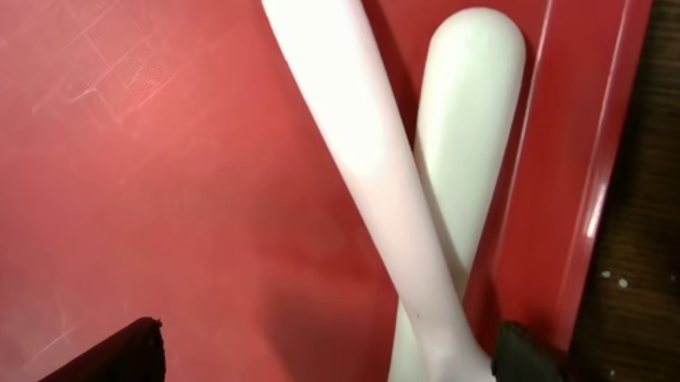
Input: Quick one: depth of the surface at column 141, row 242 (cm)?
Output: 12.8
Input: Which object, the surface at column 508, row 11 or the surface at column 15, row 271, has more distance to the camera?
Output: surface at column 15, row 271
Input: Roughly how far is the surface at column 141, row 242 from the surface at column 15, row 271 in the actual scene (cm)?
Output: 4.3
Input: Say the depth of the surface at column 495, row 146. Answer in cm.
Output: 10.7
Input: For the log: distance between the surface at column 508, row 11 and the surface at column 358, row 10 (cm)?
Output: 3.8
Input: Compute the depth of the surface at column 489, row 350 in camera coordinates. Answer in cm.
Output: 11.8
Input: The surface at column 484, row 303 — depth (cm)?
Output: 11.9
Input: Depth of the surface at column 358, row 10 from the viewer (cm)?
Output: 10.3
